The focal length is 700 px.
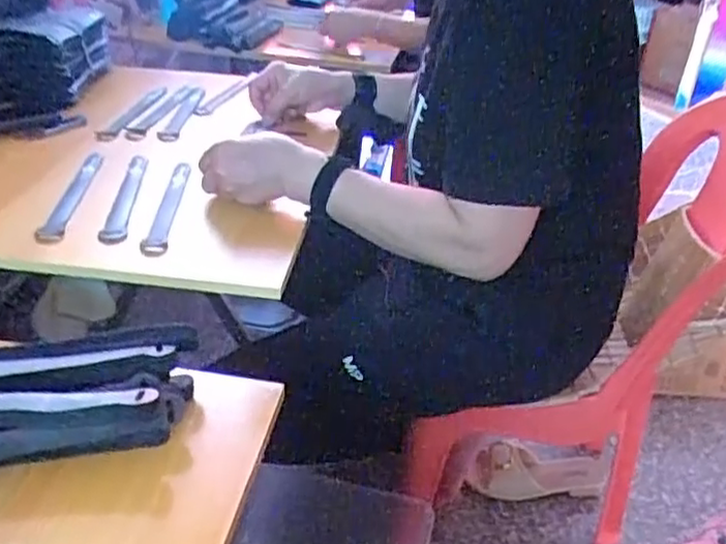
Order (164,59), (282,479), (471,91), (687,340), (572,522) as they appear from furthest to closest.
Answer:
(164,59)
(572,522)
(282,479)
(687,340)
(471,91)

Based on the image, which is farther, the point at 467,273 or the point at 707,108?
the point at 707,108

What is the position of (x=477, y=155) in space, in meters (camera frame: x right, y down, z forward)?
(0.132, -0.134, 0.804)

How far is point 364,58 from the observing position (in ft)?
4.503

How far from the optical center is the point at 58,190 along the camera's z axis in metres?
0.738

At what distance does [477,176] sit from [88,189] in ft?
1.467

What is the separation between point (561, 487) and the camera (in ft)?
3.641

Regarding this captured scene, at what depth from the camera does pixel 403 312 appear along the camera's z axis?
77.1cm

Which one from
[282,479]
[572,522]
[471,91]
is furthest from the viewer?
[572,522]

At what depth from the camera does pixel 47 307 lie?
825mm

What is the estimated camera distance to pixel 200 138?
35.44 inches

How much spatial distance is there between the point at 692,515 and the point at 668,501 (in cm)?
3.9

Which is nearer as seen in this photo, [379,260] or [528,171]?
[379,260]

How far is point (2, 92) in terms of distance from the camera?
0.986 meters

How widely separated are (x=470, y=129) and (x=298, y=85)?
0.913 feet

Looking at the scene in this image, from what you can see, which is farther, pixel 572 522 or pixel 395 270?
pixel 572 522

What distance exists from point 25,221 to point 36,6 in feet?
1.562

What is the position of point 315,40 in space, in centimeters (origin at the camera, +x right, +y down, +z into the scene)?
(-10.8, -53.1, 160.5)

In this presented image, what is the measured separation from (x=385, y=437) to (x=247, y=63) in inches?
34.46

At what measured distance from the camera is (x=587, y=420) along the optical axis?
34.14 inches

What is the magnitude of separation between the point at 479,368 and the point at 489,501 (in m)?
0.347

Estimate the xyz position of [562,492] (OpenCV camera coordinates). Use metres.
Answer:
(0.315, 0.349, 1.104)

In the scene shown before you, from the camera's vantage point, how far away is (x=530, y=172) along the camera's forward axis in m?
0.834
